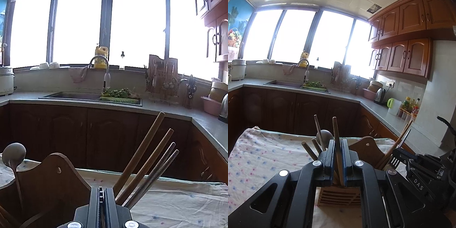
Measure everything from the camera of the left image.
The z-distance from the camera to the grey spoon seen at (x=14, y=152) is 0.19 m.
Measured from the camera, the closer of the point at (x=88, y=152) and the point at (x=84, y=77) is the point at (x=88, y=152).
The point at (x=82, y=54) has a depth from the camera of 1.87 m.
In camera coordinates, the point at (x=208, y=47) has a depth of 1.42 m.
The range from the camera to the point at (x=57, y=141) is 1.28 m.
Looking at the point at (x=86, y=117) and the point at (x=167, y=34), the one further back is the point at (x=167, y=34).
